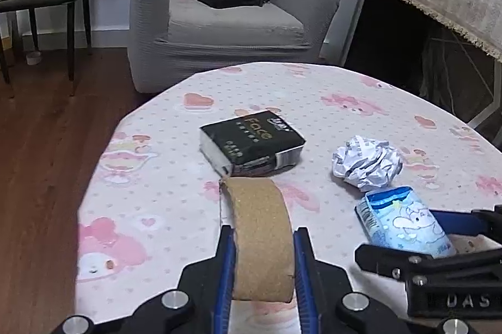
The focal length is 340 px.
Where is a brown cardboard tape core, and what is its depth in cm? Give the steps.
Location: (261, 222)
Opposite edges: (235, 242), (292, 236)
Size in pixels = sqrt((292 - 235)**2 + (242 - 236)**2) = 57 px
Physical size ~ 2.0 cm
Depth = focal length * physical size / size in pixels = 340 * 2.0 / 57 = 11.9 cm
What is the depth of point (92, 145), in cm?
97.8
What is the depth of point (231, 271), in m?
0.097
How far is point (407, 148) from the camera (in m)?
0.339
